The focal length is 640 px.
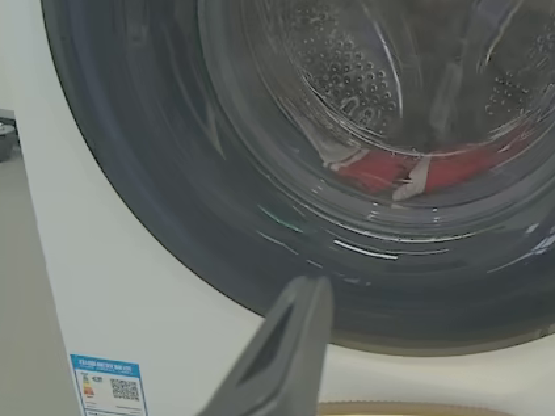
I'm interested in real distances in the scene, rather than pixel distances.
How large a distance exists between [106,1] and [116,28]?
0.017 meters

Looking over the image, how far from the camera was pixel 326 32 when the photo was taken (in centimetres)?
51.5

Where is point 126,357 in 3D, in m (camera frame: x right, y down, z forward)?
(-0.133, 0.138, 0.634)

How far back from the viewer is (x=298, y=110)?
0.538 m

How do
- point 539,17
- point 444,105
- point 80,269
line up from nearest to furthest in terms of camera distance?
point 539,17
point 444,105
point 80,269

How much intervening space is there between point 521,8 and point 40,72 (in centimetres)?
35.4

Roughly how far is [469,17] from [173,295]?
1.105ft

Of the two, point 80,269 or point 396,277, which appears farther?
point 80,269

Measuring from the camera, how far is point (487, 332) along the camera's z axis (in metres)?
0.470

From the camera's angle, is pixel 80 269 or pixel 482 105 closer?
pixel 482 105

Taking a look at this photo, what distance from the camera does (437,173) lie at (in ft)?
1.729

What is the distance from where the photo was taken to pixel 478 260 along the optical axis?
1.537ft

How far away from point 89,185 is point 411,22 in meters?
0.283

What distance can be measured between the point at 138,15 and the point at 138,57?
2.8 centimetres

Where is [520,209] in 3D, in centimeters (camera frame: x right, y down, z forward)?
(18.5, 0.1, 46.8)

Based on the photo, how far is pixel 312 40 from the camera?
51.7 cm

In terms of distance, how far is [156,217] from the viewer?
512mm

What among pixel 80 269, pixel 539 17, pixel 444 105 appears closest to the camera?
pixel 539 17

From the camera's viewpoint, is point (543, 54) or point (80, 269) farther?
point (80, 269)

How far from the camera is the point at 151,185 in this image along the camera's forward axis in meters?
0.503

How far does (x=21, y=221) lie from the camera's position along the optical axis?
1.127 m

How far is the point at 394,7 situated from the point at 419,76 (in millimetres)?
58

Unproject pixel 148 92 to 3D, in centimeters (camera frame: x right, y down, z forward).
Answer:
(-8.6, -8.0, 48.5)
